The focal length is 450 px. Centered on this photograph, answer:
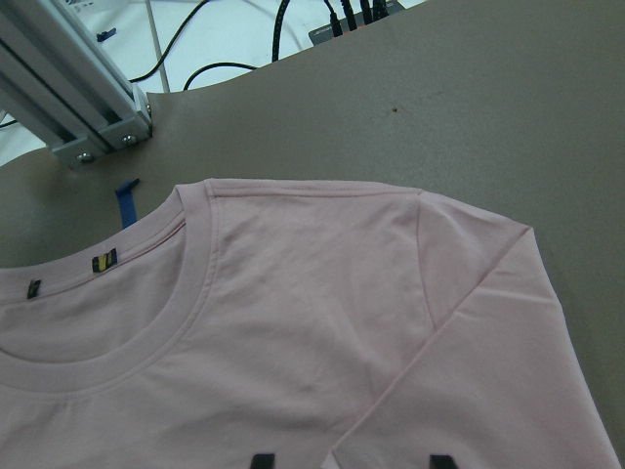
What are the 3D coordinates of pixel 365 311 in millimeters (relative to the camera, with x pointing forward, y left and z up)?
(241, -28, -42)

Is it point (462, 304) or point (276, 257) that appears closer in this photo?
point (462, 304)

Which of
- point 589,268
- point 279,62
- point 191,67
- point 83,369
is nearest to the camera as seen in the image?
point 589,268

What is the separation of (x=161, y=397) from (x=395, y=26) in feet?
0.930

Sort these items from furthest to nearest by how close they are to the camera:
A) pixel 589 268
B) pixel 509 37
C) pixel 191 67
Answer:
pixel 191 67, pixel 509 37, pixel 589 268

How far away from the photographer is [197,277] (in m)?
0.268

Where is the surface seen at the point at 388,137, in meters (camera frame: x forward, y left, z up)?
(0.284, -0.047, 0.060)

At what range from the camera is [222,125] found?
1.025ft

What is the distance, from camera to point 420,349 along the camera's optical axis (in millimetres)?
227

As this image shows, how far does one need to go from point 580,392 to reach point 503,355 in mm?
36

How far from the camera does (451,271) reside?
9.42 inches

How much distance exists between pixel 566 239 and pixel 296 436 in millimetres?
172

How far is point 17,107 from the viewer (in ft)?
0.872

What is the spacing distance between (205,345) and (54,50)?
0.596 ft

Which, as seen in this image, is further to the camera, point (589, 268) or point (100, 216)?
point (100, 216)

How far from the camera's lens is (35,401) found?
0.839 feet

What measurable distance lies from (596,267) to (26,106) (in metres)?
0.329

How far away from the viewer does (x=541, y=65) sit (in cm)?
28.4

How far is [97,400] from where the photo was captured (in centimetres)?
24.9

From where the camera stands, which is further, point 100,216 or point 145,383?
point 100,216

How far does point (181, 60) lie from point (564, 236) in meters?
0.432

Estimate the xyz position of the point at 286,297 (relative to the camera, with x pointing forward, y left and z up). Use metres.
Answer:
(0.253, 0.015, -0.036)

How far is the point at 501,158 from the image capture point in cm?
26.3
